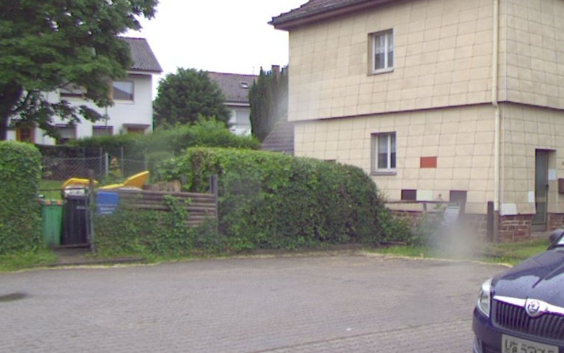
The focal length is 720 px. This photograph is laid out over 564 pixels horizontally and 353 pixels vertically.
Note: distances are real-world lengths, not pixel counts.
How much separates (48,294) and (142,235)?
190 inches

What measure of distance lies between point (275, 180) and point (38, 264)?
17.4 ft

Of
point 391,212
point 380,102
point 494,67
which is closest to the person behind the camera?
point 494,67

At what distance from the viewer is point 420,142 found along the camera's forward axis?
18.3 meters

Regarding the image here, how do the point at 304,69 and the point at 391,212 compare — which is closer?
the point at 391,212

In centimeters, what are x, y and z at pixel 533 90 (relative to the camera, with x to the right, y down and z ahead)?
(593, -197, 1655)

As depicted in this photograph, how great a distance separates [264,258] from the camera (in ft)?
46.8

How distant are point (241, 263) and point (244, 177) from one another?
2.54 m

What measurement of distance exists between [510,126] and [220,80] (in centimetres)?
4508

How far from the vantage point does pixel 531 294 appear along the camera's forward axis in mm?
4478

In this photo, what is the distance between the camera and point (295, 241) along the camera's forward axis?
51.7ft

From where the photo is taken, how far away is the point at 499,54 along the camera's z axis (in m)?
16.1

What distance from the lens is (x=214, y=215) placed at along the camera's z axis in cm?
1467

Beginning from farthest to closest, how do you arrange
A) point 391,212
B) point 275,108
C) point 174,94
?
point 174,94 > point 275,108 > point 391,212

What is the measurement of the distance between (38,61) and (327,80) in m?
11.6

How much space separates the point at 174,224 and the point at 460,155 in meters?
7.26

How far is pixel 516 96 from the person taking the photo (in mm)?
16182

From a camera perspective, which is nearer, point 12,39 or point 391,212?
point 391,212

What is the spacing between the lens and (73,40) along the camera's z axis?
91.6ft

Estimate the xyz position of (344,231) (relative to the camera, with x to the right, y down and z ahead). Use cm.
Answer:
(150, 125, 1680)

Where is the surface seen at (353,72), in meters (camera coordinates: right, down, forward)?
(2.04, -2.78, 20.17)

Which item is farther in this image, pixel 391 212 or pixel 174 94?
pixel 174 94

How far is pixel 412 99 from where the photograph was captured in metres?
18.3
